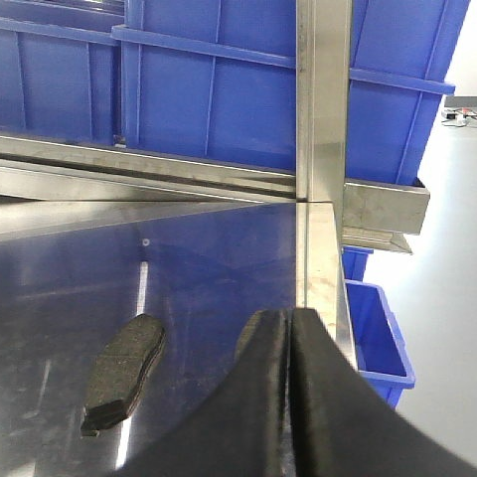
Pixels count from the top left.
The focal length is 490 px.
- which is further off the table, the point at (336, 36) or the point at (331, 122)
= point at (336, 36)
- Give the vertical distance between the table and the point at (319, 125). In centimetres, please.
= 10.5
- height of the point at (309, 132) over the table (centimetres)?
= 9.5
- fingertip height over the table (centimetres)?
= 16.6
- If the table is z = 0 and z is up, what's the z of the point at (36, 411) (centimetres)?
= 0.0
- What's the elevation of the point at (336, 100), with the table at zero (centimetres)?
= 13.6
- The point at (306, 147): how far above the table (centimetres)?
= 7.6
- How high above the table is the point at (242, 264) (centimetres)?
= 0.0
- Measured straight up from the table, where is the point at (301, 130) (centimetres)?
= 9.8
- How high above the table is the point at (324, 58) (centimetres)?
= 18.5
